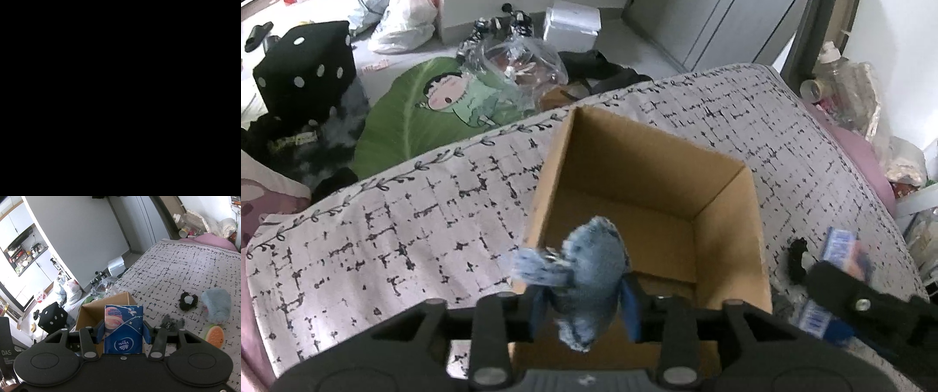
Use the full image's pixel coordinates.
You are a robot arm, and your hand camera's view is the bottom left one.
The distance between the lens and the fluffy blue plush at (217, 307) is 17.6 centimeters.
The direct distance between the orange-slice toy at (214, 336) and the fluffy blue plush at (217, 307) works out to 6.1 centimeters.
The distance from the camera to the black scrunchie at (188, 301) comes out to 27.3 centimeters.
